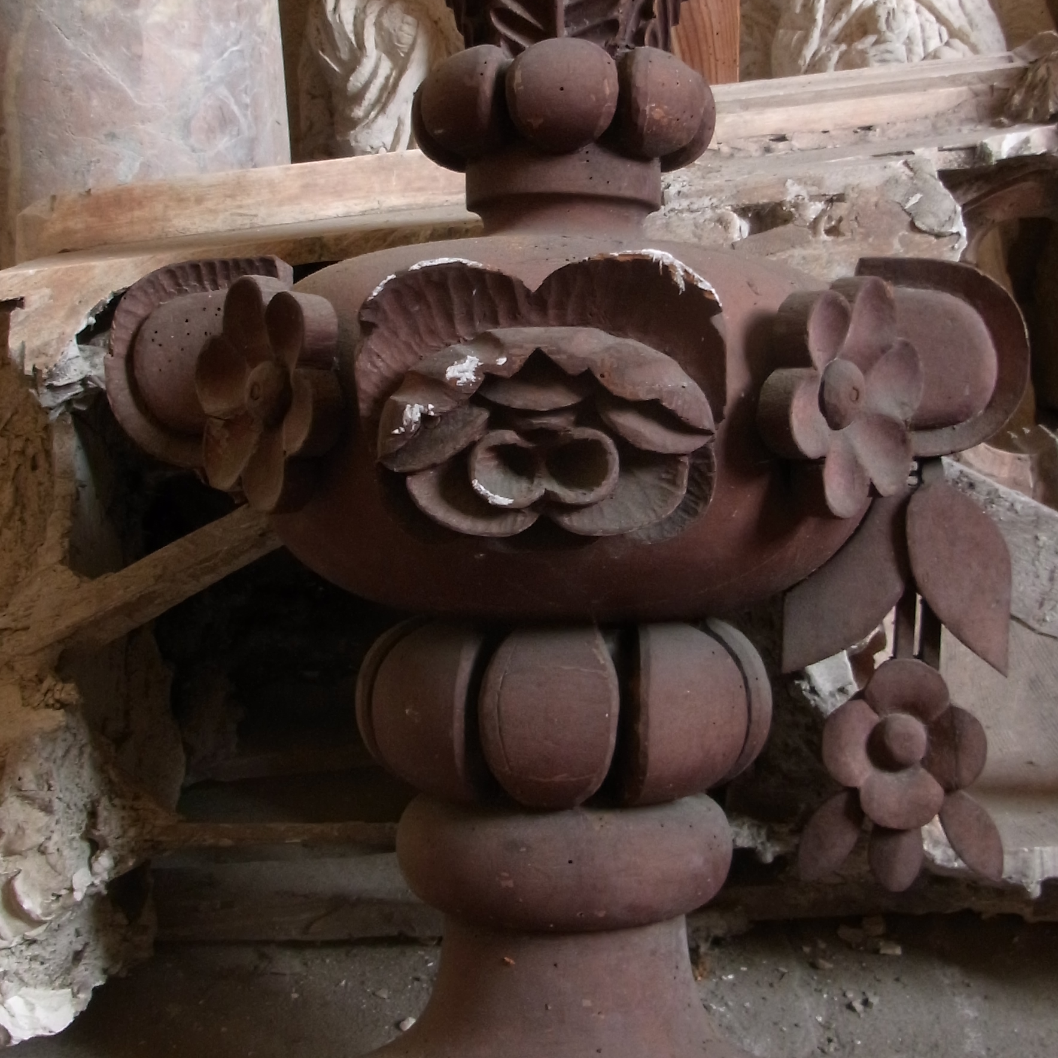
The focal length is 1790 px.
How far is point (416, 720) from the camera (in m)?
1.02
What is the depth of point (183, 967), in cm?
142.1
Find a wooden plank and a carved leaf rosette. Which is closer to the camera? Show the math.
Wooden plank: pixel (427, 201), depth ≈ 150.4 cm
Carved leaf rosette: pixel (545, 398), depth ≈ 91.4 cm
Compare the depths: 91.4 < 150.4
Closer: carved leaf rosette
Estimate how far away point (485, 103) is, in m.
1.04
